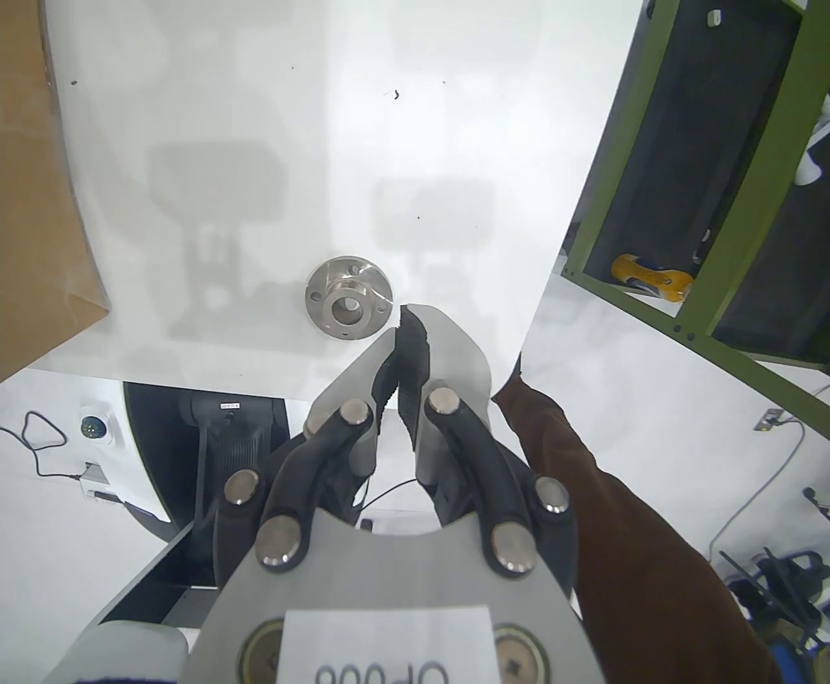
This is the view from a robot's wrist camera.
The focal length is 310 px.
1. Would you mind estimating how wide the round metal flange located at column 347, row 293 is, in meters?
0.055 meters
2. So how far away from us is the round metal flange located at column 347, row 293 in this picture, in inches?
7.3 inches
